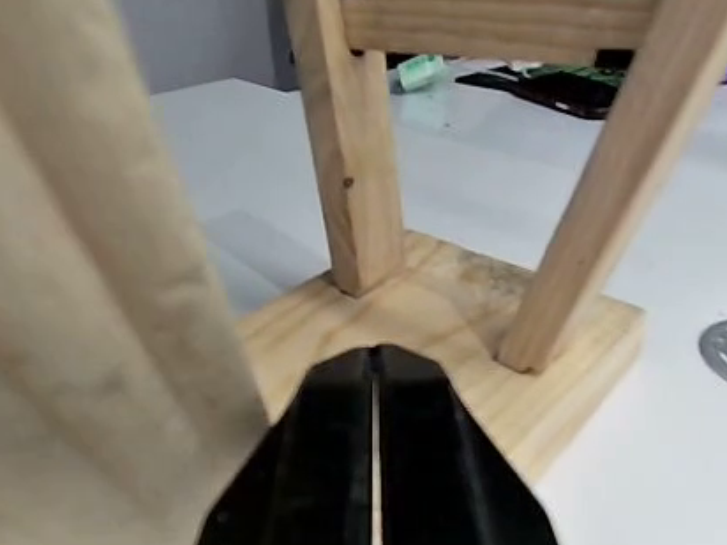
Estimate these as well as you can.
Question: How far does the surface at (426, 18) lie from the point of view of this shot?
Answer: 195 mm

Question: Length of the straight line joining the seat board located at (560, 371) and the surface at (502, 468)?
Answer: 153 mm

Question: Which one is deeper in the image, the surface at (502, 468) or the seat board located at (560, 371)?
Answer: the seat board located at (560, 371)

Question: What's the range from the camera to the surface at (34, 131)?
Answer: 62 mm

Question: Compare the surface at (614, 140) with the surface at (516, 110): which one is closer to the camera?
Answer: the surface at (614, 140)

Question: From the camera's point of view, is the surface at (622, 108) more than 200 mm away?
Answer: no

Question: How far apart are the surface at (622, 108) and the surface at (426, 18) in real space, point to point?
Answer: 74 mm

